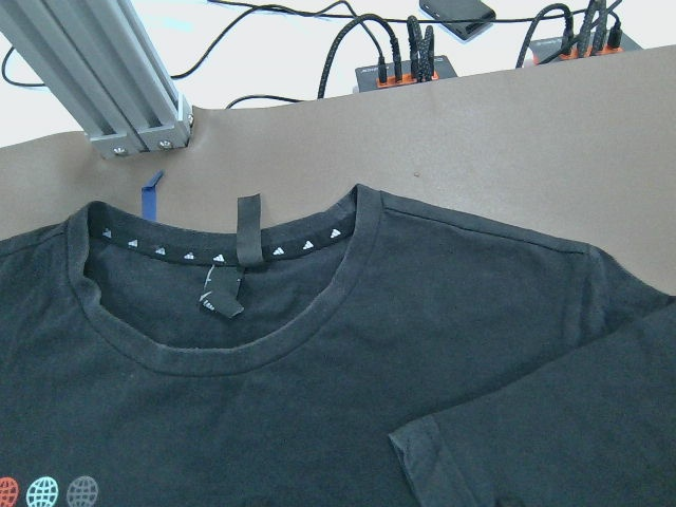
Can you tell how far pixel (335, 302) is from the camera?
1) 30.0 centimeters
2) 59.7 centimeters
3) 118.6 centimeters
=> 1
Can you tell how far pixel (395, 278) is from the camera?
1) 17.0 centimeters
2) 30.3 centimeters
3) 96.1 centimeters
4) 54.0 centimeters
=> 2
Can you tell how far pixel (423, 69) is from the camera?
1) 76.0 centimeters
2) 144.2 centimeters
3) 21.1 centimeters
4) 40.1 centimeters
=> 4
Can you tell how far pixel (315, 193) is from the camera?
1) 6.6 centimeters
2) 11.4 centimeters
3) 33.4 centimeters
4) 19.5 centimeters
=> 3
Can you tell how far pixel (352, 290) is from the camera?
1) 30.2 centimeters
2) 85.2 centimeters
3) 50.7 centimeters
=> 1
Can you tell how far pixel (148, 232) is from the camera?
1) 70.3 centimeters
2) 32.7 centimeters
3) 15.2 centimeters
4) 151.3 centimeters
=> 2
